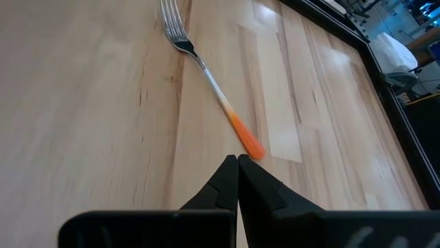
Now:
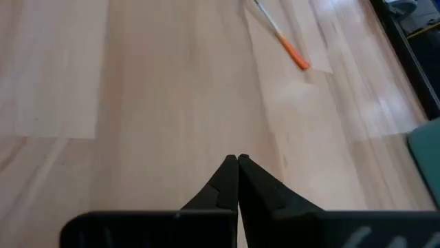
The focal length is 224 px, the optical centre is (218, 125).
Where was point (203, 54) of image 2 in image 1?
[83, 141]
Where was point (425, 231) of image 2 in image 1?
on the gripper
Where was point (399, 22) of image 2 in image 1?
[398, 94]
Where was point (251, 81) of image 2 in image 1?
[156, 182]
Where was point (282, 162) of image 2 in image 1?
out of view
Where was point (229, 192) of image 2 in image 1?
on the gripper
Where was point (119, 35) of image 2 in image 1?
out of view
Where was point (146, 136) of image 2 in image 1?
out of view
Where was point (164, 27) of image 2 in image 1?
[27, 100]
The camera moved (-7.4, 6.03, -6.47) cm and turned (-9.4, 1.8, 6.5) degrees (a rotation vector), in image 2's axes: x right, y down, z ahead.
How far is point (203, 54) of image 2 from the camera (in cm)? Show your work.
In image 1: (83, 141)
Lens distortion: small
Without the rotation = (83, 141) rotated by (9.4, -1.8, -6.5) degrees = (74, 120)
Shift in x = 74 - 203 = -129 px
Pixels from centre = 74 - 218 = -144 px
Depth = (focal length * move right - pixels from centre * move ahead) / shift = (224 * (-7.4) - (-144) * (-6.47)) / (-129) = (-1657.6 - 931.68) / (-129) = -2589.28 / (-129) = 20.1 cm
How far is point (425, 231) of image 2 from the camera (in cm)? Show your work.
In image 1: it moves with the camera, so can't triangulate
Depth by eye: about 3.6 cm
